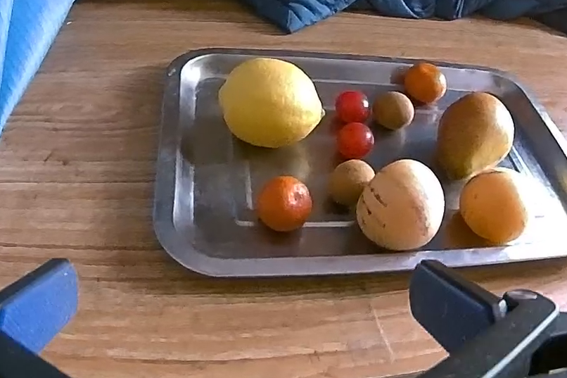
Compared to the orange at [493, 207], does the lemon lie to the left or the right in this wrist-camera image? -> Left
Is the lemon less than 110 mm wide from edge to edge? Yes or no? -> Yes
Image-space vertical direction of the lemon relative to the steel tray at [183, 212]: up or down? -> Up
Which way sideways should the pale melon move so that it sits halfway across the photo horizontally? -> Left
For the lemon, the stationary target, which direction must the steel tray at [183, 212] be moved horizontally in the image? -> Right
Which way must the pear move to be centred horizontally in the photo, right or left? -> Left
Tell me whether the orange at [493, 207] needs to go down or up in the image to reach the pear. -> Up
